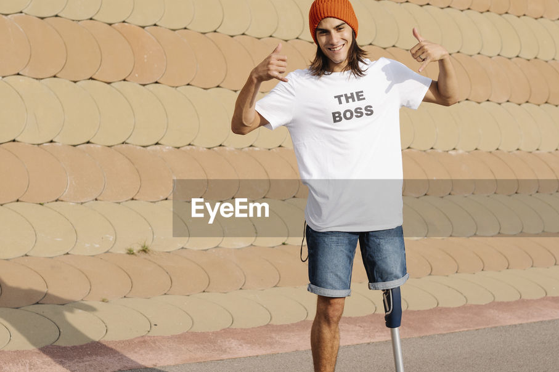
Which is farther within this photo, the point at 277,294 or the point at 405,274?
the point at 277,294

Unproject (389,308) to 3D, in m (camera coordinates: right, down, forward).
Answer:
(0.52, 0.58, 3.85)

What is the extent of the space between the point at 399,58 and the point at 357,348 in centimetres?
445

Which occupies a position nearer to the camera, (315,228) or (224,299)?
(315,228)

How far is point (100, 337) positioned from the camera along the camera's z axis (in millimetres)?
5391

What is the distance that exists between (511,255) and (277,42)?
320 cm

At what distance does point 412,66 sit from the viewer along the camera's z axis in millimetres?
9238

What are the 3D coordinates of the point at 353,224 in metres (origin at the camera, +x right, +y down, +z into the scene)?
(0.34, 0.18, 3.72)

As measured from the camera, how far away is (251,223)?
24.5ft

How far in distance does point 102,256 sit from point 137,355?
5.37ft

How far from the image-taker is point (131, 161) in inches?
287

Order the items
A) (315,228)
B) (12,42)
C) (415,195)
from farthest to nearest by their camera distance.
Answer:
(415,195) > (12,42) > (315,228)

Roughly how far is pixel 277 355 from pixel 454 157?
175 inches

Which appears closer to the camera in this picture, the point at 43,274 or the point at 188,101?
the point at 43,274

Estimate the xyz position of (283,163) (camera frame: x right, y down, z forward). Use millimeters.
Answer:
(36, -218, 7978)

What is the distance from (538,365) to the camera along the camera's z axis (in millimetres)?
5102

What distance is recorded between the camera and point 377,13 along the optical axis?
9.15 metres

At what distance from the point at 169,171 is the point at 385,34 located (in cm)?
315

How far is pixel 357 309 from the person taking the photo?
253 inches

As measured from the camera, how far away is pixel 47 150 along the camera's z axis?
275 inches

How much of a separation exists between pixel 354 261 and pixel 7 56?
358 cm

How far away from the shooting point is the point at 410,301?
6.69 meters

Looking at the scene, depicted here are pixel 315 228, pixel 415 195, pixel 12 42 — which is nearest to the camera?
pixel 315 228
